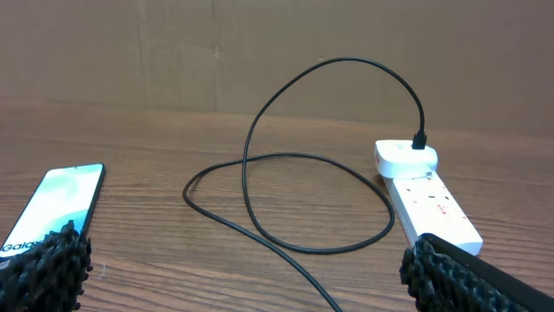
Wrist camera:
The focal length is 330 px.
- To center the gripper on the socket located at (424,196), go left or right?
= right
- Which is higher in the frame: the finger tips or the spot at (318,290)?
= the finger tips
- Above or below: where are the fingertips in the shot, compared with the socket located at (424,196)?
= below
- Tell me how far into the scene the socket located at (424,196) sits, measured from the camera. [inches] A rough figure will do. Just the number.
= 14
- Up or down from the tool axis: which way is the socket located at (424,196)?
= down
